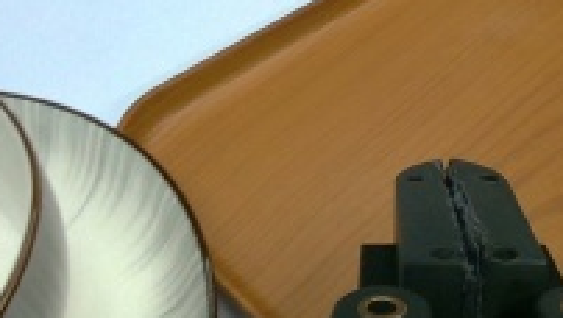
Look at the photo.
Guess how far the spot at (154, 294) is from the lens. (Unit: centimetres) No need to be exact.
The camera is 18cm from the spot at (154, 294).
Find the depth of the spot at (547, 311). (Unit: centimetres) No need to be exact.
About 7cm.
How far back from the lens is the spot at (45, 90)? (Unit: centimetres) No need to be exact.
Its depth is about 27cm.
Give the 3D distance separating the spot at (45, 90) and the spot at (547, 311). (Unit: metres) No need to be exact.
~0.24m
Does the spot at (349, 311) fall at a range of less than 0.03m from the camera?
no
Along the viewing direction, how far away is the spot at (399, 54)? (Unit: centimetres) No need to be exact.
That's 27cm.
